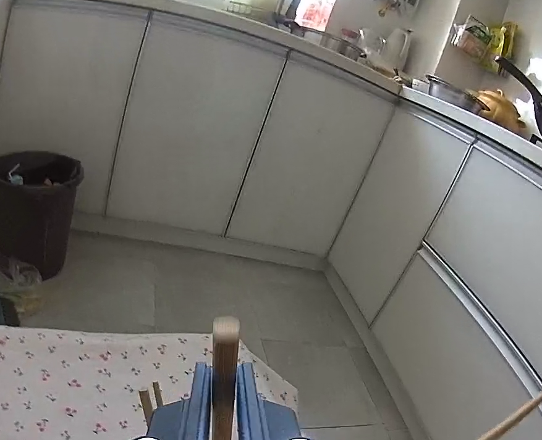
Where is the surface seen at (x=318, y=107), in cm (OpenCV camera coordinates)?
(15.1, -35.0, 114.2)

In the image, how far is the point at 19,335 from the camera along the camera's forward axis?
429mm

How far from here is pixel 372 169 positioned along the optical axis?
4.153 ft

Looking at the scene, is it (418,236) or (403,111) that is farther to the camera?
(403,111)

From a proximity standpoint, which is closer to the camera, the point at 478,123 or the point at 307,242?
the point at 478,123

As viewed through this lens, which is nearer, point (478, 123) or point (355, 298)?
point (478, 123)

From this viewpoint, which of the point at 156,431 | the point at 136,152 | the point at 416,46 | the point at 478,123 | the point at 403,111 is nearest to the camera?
the point at 156,431

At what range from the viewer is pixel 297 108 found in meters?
1.12

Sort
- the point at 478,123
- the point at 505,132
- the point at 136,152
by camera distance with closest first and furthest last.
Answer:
the point at 505,132 → the point at 478,123 → the point at 136,152

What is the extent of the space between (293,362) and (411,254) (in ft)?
1.46

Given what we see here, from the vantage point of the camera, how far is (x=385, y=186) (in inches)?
46.64

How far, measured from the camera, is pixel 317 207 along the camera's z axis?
1.31 metres

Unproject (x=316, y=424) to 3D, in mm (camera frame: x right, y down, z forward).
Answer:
(119, 481, 811)

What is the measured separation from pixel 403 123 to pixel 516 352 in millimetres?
770

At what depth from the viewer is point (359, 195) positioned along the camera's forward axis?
1312 mm

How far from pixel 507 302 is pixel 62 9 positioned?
1289mm

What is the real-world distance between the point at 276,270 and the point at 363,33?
1037 mm

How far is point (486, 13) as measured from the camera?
130.8cm

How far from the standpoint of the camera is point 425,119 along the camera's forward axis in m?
1.05

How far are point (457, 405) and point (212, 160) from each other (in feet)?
3.10

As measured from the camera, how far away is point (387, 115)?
1.21m

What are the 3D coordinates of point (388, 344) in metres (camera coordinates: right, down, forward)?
(0.345, 0.343, 1.019)

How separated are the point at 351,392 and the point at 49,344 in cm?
80.4
